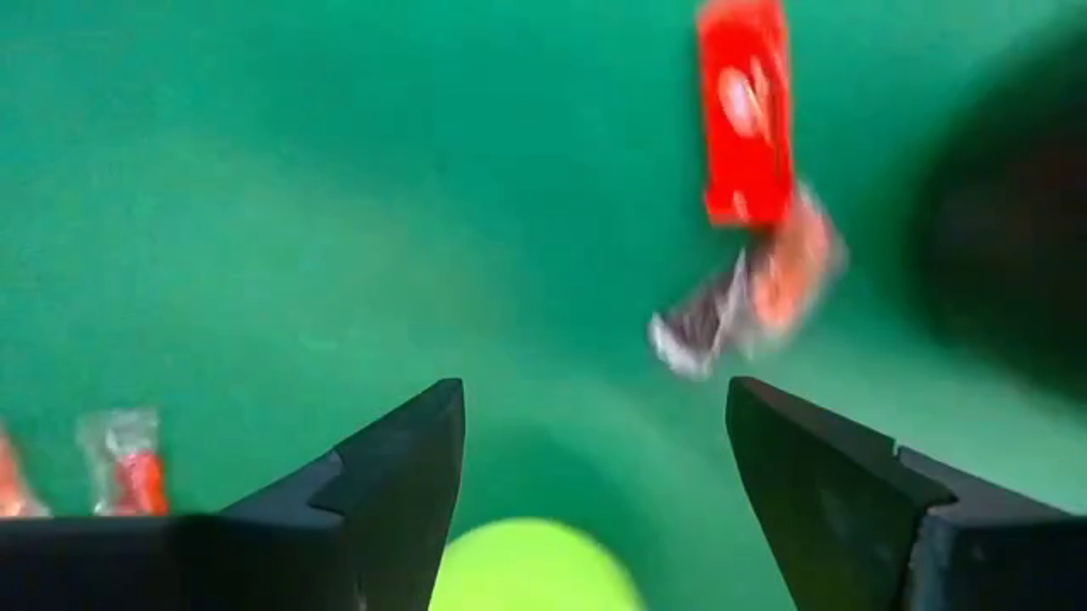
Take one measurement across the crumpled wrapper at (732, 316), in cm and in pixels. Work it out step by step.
True size ≈ 9.1 cm
Edges: (675, 370), (833, 224)
Size in the image = √((833 − 675)² + (370 − 224)²) = 215 px
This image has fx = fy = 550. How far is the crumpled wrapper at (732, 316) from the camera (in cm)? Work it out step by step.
Depth = focal length × true size / size in the image = 550 × 9.1 / 215 = 23.3 cm
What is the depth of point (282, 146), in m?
0.25
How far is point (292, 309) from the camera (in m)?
0.25
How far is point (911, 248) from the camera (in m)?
0.23
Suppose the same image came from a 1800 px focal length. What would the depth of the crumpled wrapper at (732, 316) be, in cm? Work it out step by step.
Depth = focal length × true size / size in the image = 1800 × 9.1 / 215 = 76.2 cm
